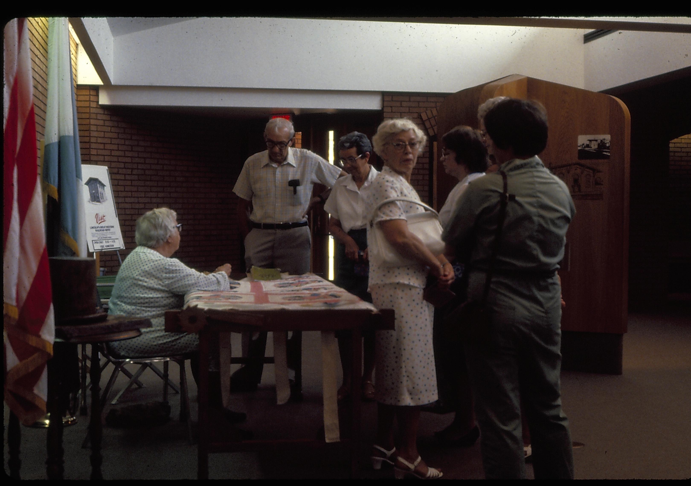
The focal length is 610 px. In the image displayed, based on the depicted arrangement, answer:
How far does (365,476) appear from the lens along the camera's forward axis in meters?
2.82

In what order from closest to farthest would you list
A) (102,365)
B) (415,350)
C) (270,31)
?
(415,350) → (102,365) → (270,31)

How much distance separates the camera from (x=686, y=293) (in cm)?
1083

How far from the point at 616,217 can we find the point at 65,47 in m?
4.10

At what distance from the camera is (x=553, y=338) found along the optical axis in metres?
2.08

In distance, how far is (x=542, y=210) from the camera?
203cm

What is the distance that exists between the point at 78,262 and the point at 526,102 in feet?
5.99

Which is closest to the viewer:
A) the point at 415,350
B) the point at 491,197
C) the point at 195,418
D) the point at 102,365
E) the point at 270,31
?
the point at 491,197

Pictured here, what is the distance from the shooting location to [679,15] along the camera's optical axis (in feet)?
12.4

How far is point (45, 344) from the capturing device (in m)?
2.27

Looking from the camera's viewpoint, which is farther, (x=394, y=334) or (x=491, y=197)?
(x=394, y=334)

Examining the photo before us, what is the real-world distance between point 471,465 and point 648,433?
1223mm

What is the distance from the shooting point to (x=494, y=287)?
6.73 ft

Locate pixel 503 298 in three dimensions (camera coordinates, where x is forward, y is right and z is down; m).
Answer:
(2.04, 0.53, 0.18)

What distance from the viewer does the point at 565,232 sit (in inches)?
85.2

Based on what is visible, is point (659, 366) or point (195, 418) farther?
point (659, 366)

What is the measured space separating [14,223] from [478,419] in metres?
1.84

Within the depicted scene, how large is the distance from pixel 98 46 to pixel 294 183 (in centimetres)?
405

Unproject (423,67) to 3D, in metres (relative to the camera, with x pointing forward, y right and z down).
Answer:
(8.45, 1.07, -2.42)

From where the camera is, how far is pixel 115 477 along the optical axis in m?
2.81

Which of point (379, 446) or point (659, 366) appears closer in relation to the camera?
point (379, 446)

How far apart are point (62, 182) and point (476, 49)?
647 cm

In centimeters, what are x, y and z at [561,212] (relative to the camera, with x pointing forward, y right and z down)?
(208, 73, -10)
